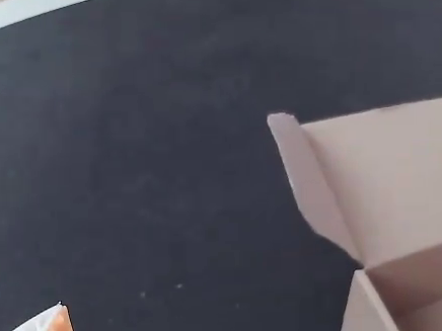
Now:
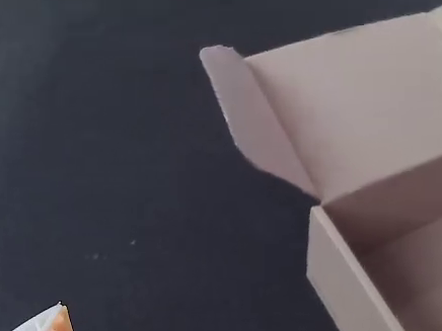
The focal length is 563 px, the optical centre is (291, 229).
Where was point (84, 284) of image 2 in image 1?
[128, 322]
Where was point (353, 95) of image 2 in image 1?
[398, 171]
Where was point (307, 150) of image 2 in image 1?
[355, 218]
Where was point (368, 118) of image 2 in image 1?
[411, 194]
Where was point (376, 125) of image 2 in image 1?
[418, 200]
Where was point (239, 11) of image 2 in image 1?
[290, 78]
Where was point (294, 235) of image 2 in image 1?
[331, 296]
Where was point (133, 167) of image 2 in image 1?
[182, 218]
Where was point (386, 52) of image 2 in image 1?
[431, 132]
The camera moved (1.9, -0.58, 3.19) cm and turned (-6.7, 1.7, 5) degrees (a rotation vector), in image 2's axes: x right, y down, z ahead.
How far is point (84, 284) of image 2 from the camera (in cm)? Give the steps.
Same point in image 1: (128, 322)
Lens distortion: too large to triangulate
Depth by eye ≈ 40.3 cm
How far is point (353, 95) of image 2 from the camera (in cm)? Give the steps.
Same point in image 1: (398, 171)
Lens distortion: too large to triangulate
Depth by eye ≈ 36.5 cm
